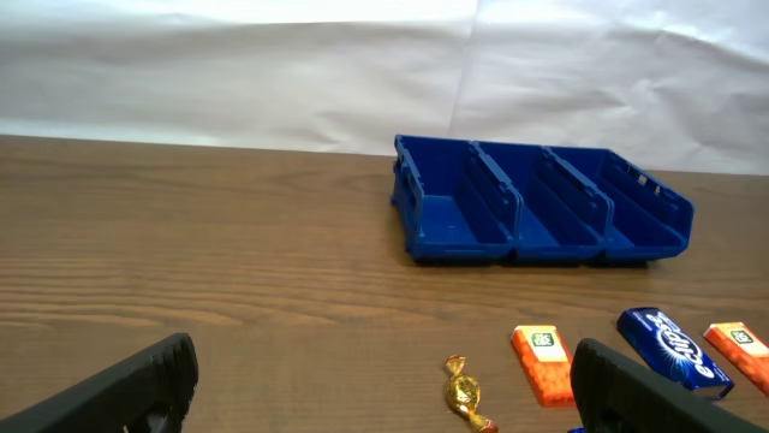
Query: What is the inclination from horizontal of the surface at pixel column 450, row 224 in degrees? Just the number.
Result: 1
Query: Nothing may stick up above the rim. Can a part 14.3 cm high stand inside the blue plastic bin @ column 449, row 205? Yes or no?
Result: No.
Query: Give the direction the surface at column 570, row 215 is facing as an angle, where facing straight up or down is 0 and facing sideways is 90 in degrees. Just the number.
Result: 86
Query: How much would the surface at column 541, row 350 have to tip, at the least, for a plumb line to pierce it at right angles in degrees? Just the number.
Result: 5
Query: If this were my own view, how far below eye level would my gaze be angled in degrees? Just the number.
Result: 32
